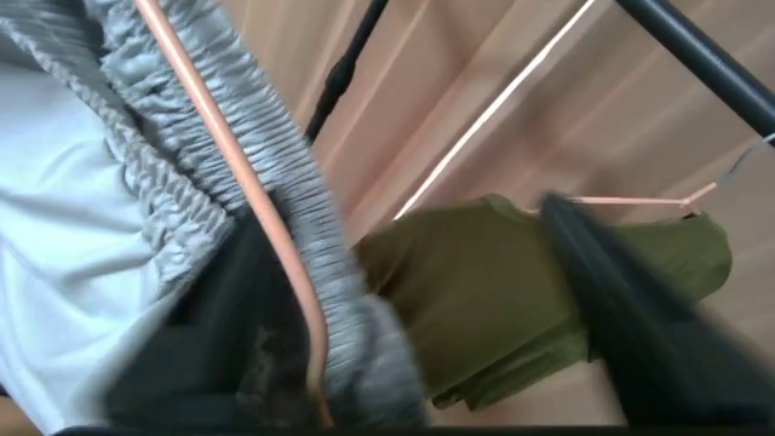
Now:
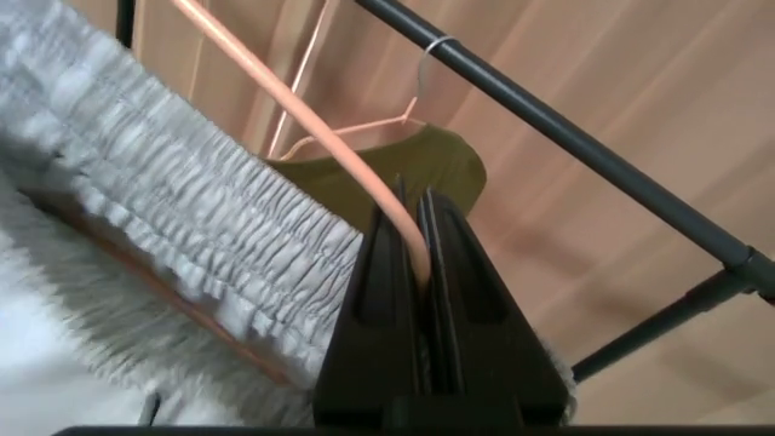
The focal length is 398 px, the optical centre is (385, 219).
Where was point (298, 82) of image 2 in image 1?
[500, 108]
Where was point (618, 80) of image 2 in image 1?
out of view
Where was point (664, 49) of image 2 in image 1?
out of view
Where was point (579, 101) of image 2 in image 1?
out of view
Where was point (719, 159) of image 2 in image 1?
out of view
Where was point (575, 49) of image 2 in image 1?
out of view
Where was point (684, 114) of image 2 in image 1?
out of view
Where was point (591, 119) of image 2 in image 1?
out of view
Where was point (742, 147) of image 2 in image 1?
out of view
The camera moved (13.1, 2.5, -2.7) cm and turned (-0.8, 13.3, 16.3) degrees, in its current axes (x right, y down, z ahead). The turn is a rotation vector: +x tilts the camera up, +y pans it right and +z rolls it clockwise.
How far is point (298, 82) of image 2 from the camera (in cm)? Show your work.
Match in image 1: (500, 108)
Lens distortion: small
With the camera's turn undone = (500, 108) rotated by (0.8, -13.3, -16.3) degrees = (371, 91)
Parallax in x = 371 - 298 = 73 px
Pixels from centre = 371 - 385 = -14 px
Depth = (focal length * move right - pixels from centre * move ahead) / parallax = (398 * 13.1 - (-14) * (-2.7)) / 73 = (5213.8 - 37.8) / 73 = 5176 / 73 = 70.9 cm
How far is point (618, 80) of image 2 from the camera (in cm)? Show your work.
Match in image 1: out of view, so can't triangulate
Depth: about 50.4 cm
